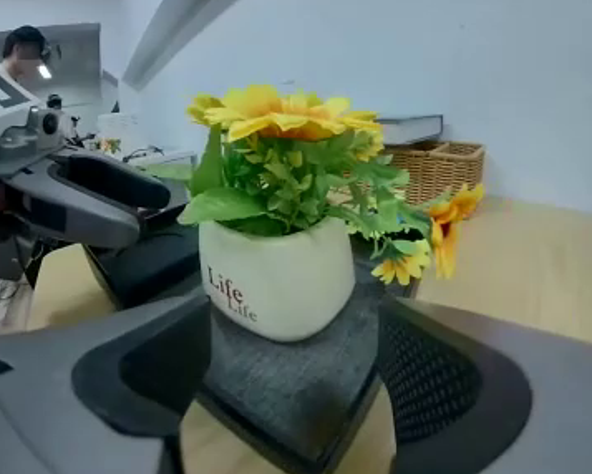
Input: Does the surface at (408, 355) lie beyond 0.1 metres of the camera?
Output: No
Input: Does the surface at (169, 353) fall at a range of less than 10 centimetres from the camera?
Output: Yes
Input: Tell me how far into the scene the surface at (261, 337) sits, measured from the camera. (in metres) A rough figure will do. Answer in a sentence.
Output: The estimated depth of the surface at (261, 337) from the camera is 0.18 metres.
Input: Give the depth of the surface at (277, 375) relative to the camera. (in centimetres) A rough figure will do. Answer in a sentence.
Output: The surface at (277, 375) sits 16 centimetres from the camera.
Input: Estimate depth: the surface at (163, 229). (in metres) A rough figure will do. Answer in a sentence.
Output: Looking through the camera, the surface at (163, 229) is about 0.31 metres away.
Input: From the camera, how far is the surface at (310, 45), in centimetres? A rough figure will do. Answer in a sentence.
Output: The distance from the camera to the surface at (310, 45) is 50 centimetres.
